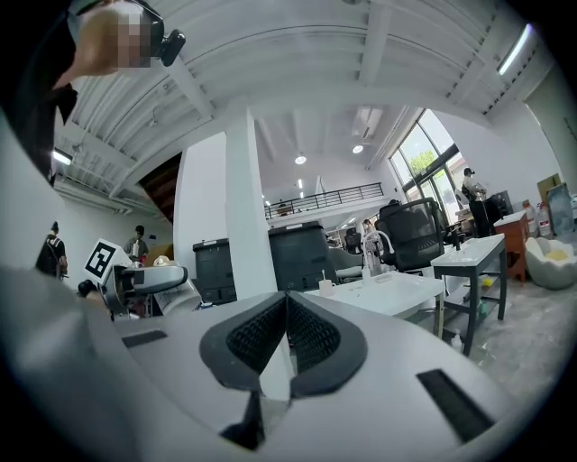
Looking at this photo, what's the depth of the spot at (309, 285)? ~1.01 m
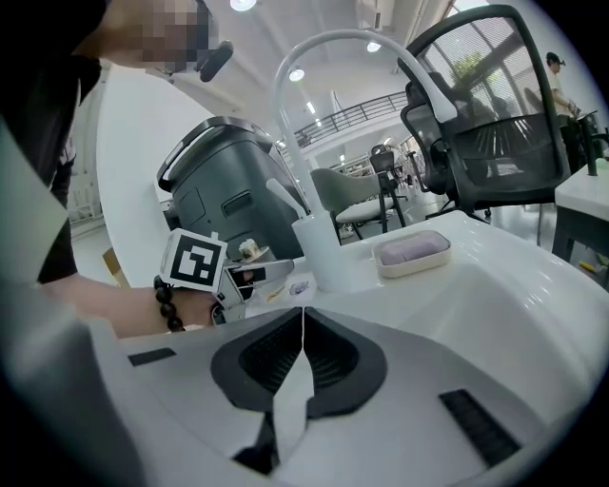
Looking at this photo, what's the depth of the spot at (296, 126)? ~5.05 m
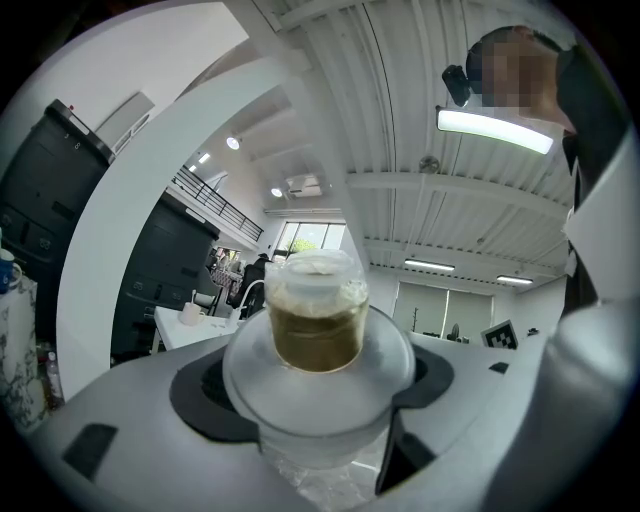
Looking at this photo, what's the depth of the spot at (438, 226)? ~2.27 m
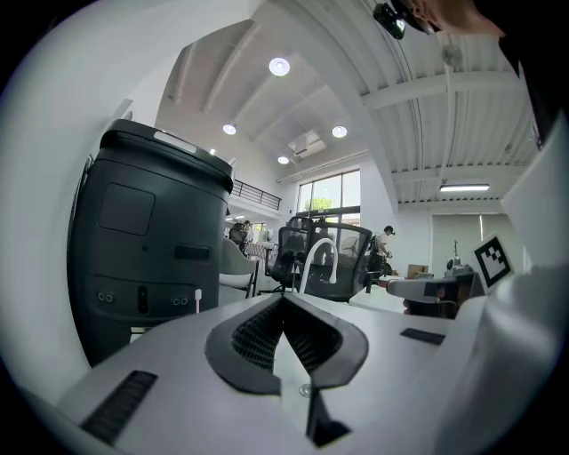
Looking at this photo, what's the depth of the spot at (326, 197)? ~5.84 m
